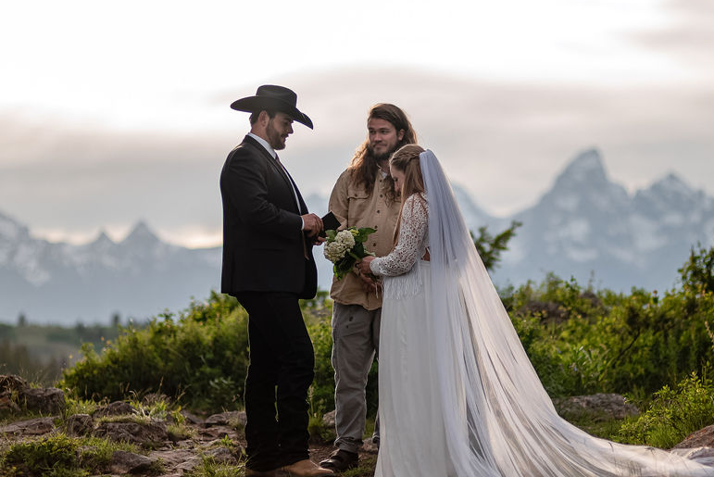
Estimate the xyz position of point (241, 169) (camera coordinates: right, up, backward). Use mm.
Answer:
(-822, 493, -5818)

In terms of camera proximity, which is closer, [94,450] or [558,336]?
[94,450]

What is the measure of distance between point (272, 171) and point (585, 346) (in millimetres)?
5826

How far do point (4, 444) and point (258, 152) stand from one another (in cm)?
320

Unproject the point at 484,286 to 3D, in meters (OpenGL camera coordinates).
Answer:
(0.95, -0.36, -5.97)

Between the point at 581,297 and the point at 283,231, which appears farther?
the point at 581,297

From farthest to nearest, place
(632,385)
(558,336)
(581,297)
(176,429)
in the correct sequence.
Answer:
1. (581,297)
2. (558,336)
3. (632,385)
4. (176,429)

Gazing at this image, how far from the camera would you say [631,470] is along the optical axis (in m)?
5.04

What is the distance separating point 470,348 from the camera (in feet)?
19.0

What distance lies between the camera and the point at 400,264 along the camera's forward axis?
232 inches

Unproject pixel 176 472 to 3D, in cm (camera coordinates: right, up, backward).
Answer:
(-146, -190, -655)

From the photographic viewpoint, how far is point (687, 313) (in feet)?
33.7

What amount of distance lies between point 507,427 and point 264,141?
2.72 m

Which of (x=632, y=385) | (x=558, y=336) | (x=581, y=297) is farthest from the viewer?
(x=581, y=297)

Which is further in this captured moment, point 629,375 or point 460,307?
point 629,375

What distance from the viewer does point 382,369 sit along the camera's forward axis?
592 cm

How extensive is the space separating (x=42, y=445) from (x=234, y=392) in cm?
415

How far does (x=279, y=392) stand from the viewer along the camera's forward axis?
590 cm

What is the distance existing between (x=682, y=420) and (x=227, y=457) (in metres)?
3.84

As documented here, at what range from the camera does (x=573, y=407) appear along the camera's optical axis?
329 inches

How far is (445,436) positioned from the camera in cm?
557

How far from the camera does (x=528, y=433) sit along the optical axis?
18.0 ft

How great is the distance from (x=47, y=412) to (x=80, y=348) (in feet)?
9.69
